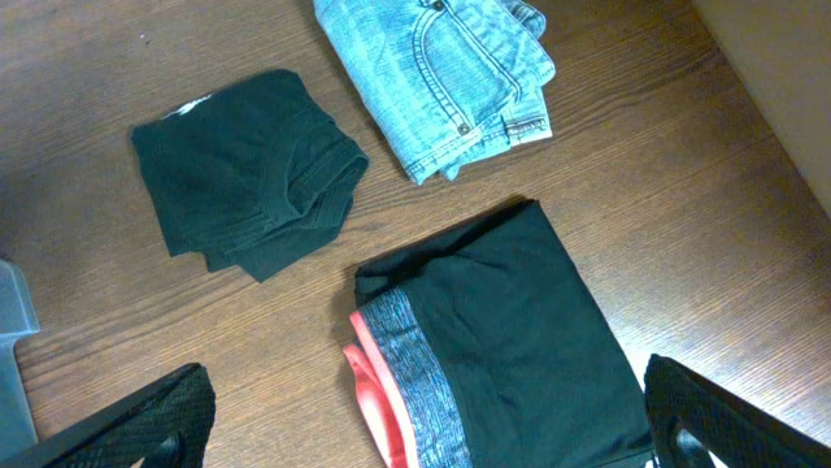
What's the range from the camera to the teal garment seen at (252, 164)?
[A] 228 mm
[B] 337 mm
Answer:
[B] 337 mm
For a 87 mm opening, is the teal garment seen at (252, 164) narrow enough?
[A] Yes
[B] No
Answer:
[B] No
What is the Euclidean distance between the blue garment seen at (448, 64) and the black garment seen at (509, 317)?
[A] 87 mm
[B] 214 mm
[C] 335 mm
[D] 137 mm
Answer:
[B] 214 mm
How far is the black garment seen at (509, 317) from me, looking through this camera?
[A] 694 mm
[B] 337 mm
[C] 1429 mm
Answer:
[B] 337 mm
